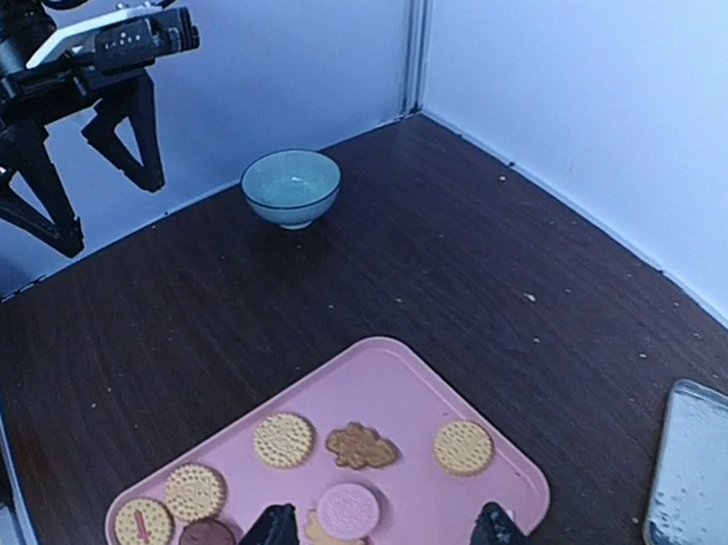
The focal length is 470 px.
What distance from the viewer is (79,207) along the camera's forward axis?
51.5cm

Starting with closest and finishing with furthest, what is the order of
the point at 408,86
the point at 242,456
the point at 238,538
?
1. the point at 238,538
2. the point at 242,456
3. the point at 408,86

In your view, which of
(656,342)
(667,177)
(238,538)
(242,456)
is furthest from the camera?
(667,177)

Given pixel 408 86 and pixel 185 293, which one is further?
pixel 408 86

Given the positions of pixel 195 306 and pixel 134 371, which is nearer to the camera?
pixel 134 371

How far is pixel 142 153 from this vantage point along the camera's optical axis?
0.292 meters

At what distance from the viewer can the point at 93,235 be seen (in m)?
0.550

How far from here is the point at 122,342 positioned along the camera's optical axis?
42.4 centimetres

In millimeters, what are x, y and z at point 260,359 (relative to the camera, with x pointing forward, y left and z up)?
(420, 95, -80)

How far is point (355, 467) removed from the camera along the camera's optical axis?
341mm

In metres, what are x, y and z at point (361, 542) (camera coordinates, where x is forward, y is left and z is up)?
(0.297, 0.003, -0.193)

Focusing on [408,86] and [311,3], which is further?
[408,86]

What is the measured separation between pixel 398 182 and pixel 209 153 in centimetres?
26.0

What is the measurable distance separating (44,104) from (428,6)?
60.4cm

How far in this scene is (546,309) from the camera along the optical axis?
0.466m

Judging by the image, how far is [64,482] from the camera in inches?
12.66

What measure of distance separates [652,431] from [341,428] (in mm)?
291

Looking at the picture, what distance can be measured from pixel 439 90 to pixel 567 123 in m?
0.235

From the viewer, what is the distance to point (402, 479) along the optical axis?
343 mm

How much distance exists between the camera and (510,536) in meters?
0.073

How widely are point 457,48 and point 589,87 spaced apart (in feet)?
0.735

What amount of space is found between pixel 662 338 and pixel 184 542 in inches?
19.69

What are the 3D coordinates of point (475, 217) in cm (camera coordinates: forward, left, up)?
(56.4, -13.7, 6.8)
